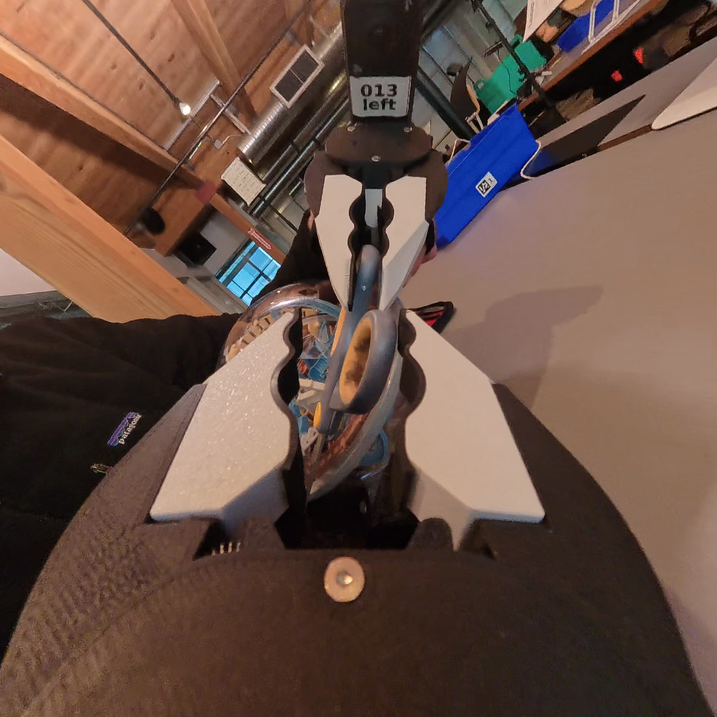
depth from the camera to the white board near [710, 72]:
368mm.
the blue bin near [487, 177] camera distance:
702mm.
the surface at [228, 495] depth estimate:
65mm.
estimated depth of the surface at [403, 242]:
185mm.
